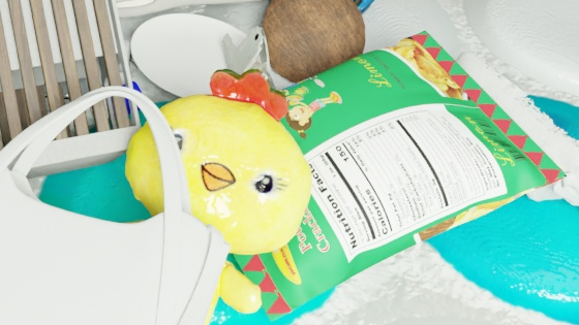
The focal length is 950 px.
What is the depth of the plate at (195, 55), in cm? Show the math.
Edges: (131, 36), (247, 36)
Real span: about 10.9 cm
Span in the image = 247 - 131 = 116 px
Distance from the camera = focal length * real span / span in the image = 950 * 10.9 / 116 = 89.3 cm
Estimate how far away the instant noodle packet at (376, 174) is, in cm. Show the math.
Edges: (229, 262), (515, 122)
Real span: about 25.5 cm
Span in the image = sqrt((515 - 229)^2 + (262 - 122)^2) = 318 px
Distance from the camera = focal length * real span / span in the image = 950 * 25.5 / 318 = 76.2 cm
